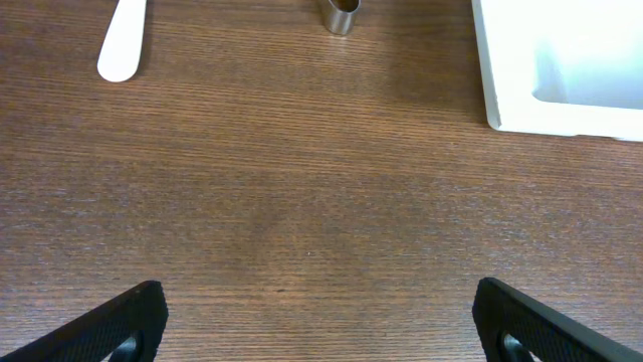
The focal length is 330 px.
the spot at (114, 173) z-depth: 7 in.
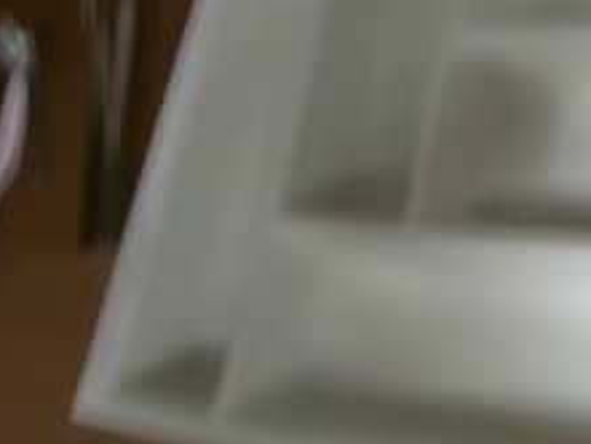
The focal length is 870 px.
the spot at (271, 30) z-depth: 21 in.
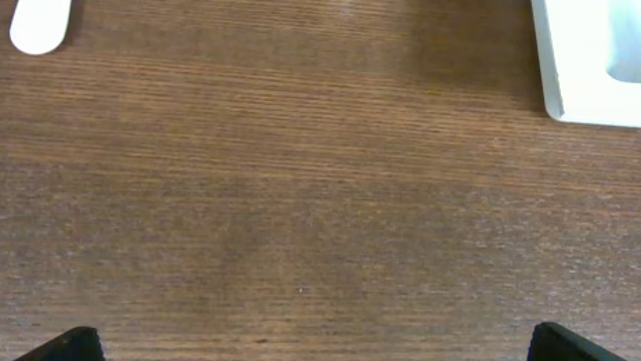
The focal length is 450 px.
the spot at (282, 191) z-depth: 7 in.
